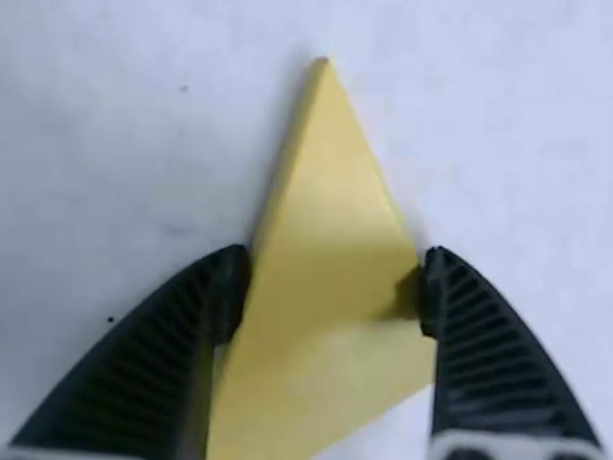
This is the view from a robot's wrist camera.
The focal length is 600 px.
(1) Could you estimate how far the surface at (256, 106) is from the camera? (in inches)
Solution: 4.6 in
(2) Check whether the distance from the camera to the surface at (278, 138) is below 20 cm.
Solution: yes
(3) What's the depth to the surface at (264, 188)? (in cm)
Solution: 12.3 cm
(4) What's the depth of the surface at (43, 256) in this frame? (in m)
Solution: 0.124 m
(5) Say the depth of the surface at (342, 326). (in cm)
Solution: 13.2 cm
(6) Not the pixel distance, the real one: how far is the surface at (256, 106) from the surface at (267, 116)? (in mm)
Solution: 3 mm
